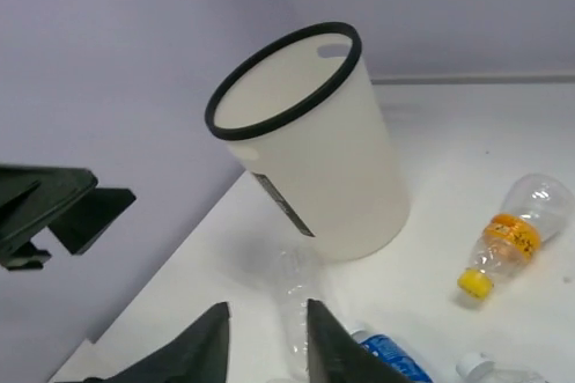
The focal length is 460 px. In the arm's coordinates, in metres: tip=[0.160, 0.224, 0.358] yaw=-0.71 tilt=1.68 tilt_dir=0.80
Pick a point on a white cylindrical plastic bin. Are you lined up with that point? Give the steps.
White cylindrical plastic bin: at (297, 115)
Going straight down, the gripper lands: below the image
Offset right in the image: about -0.023 m
Offset up in the image: about 0.320 m
Image right, in the arm's axes = (cos(yaw), sin(yaw)) = (cos(-0.71), sin(-0.71)) = (0.758, -0.652)
Image up, in the arm's axes = (-sin(yaw), cos(yaw)) = (0.652, 0.758)
Move = offset right * image right + offset up * image up = -0.023 * (0.758, -0.652) + 0.320 * (0.652, 0.758) = (0.191, 0.258) m
Target = tip + move = (0.160, 0.224) + (0.191, 0.258) = (0.351, 0.482) m
Length of the move = sqrt(0.191^2 + 0.258^2) = 0.321 m
Lined up (within 0.02 m)? 0.321 >= 0.02, so no
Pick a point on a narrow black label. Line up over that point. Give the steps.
Narrow black label: at (262, 178)
Going straight down, the gripper lands: below the image
Offset right in the image: about -0.104 m
Offset up in the image: about 0.357 m
Image right, in the arm's axes = (cos(yaw), sin(yaw)) = (cos(-0.71), sin(-0.71)) = (0.758, -0.652)
Image up, in the arm's axes = (-sin(yaw), cos(yaw)) = (0.652, 0.758)
Move = offset right * image right + offset up * image up = -0.104 * (0.758, -0.652) + 0.357 * (0.652, 0.758) = (0.154, 0.338) m
Target = tip + move = (0.160, 0.224) + (0.154, 0.338) = (0.314, 0.562) m
Length of the move = sqrt(0.154^2 + 0.338^2) = 0.371 m
Lined up before moving (within 0.02 m)? 0.371 >= 0.02, so no
